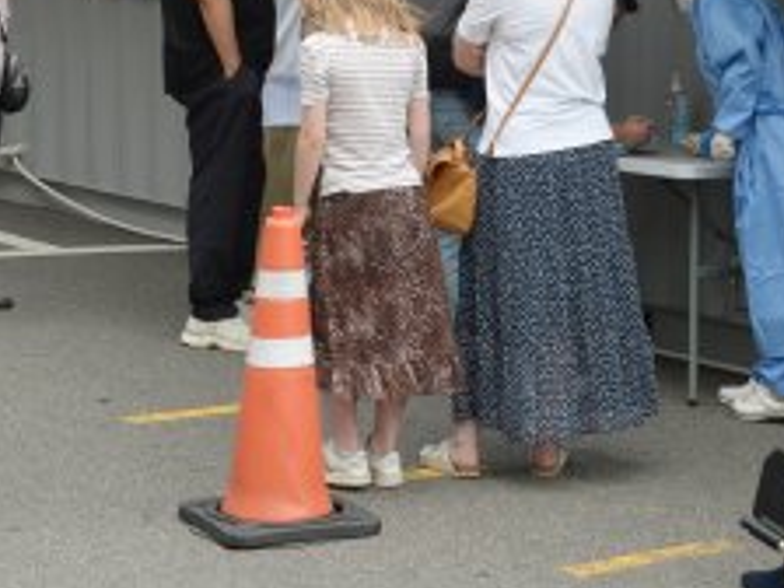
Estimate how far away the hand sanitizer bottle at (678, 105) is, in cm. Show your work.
Edges: (678, 73), (678, 148)
Physical size ~ 24.9 cm
Size in the image = 148 - 73 = 75 px
Focal length ~ 2550 px
Distance from the camera = focal length * physical size / size in the image = 2550 * 24.9 / 75 = 846.6 cm
